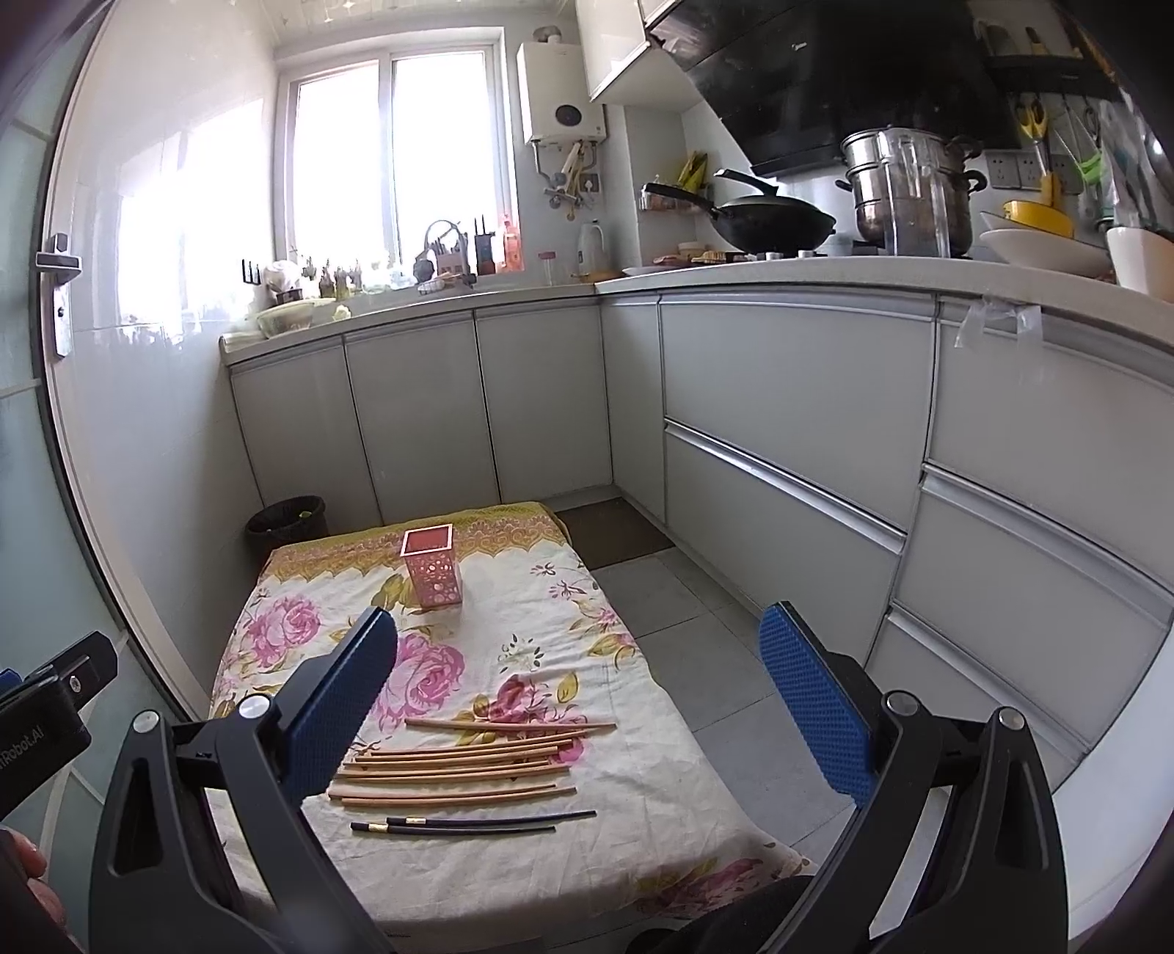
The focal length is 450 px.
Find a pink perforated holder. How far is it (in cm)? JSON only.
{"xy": [430, 558], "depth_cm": 62.9}
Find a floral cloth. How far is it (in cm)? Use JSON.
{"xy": [536, 647], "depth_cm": 56.4}
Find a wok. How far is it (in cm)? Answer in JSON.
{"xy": [756, 223], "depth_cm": 86.5}
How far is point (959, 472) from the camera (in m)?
0.414
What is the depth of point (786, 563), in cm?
80.0
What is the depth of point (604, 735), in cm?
42.1
